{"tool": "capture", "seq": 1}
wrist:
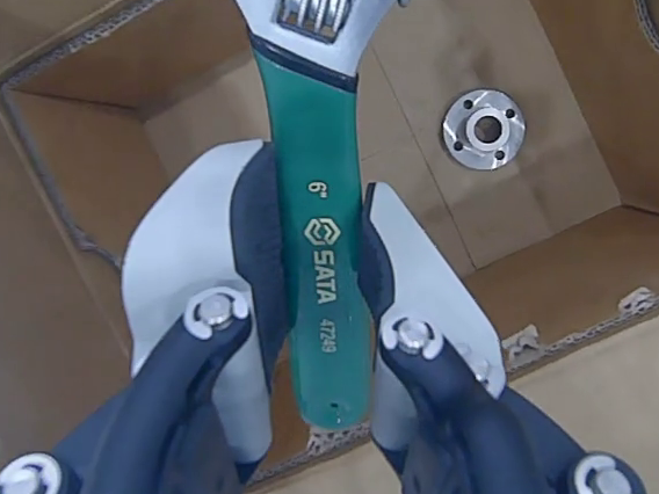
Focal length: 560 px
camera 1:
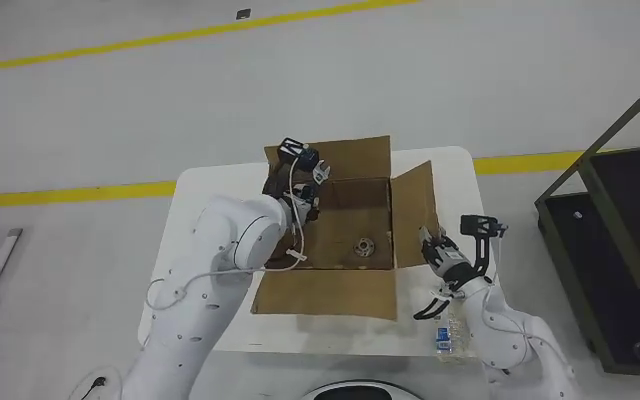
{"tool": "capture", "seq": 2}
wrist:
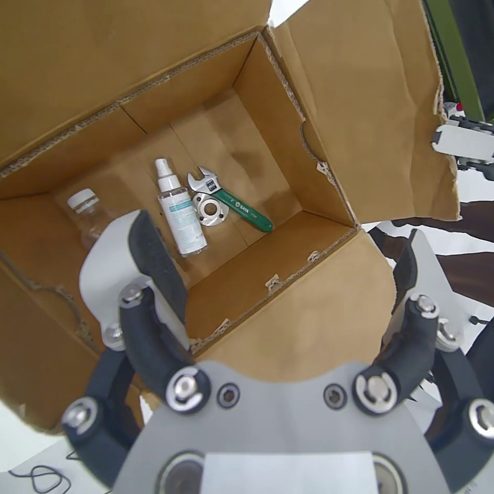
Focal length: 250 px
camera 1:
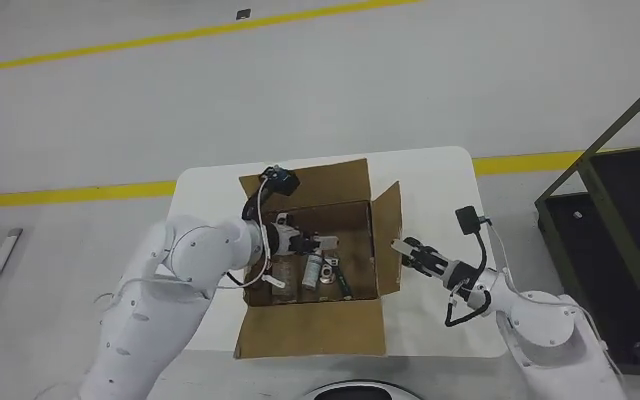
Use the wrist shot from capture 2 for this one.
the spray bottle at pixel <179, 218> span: 0.138 metres
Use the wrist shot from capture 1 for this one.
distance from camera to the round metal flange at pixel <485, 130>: 0.398 metres
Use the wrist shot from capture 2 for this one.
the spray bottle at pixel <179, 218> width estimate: 0.041 metres
